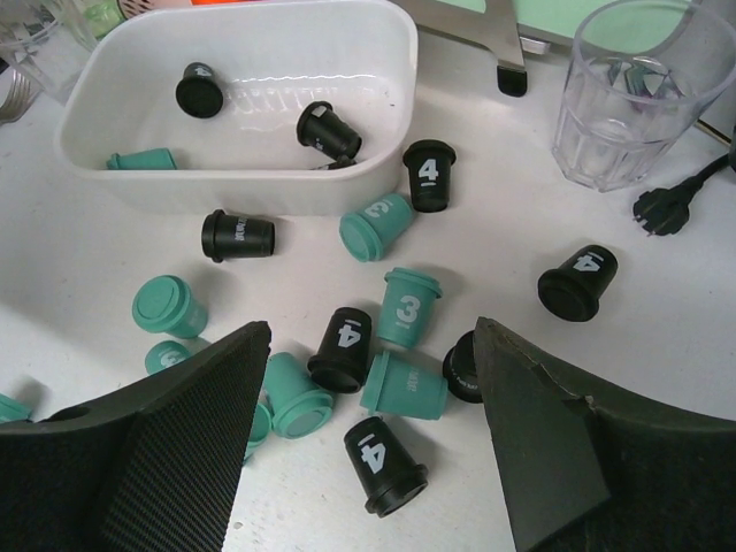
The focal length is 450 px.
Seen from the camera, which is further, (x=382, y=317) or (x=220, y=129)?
(x=220, y=129)

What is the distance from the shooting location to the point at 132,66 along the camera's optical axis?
1.207 feet

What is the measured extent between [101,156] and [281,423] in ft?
0.81

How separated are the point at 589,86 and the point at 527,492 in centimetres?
23.1

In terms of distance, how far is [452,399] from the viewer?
10.39 inches

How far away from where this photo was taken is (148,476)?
7.3 centimetres

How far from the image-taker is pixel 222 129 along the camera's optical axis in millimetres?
376

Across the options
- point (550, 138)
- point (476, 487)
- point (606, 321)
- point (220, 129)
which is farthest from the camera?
point (220, 129)

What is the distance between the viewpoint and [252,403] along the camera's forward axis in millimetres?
134

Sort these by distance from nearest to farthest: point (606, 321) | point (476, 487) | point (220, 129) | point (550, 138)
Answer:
1. point (476, 487)
2. point (606, 321)
3. point (550, 138)
4. point (220, 129)

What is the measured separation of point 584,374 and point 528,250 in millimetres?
214

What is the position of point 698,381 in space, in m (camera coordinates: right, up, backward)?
(0.185, -0.058, -0.252)

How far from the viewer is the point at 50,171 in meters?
0.38

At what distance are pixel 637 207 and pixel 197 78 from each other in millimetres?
339

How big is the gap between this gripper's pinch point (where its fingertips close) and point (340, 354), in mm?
106

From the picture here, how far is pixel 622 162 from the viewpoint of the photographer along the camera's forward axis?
28.2 cm

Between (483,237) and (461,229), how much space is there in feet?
0.05

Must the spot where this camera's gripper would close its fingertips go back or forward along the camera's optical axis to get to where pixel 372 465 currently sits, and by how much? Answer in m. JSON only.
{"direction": "forward", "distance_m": 0.078}

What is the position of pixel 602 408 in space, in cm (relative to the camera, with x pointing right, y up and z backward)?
(3.9, -2.2, -7.6)

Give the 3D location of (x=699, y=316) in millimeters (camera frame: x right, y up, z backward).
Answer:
(196, -23, -267)

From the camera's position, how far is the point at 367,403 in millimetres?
244

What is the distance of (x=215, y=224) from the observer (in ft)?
0.98

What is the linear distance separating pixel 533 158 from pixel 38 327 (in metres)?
0.38

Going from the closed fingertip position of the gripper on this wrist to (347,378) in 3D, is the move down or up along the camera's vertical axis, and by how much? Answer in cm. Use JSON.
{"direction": "down", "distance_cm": 3.8}

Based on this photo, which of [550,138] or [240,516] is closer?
[240,516]

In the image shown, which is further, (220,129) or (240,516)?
(220,129)

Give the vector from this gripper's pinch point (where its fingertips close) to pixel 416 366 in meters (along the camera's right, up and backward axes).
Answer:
(0.031, -0.031, -0.105)
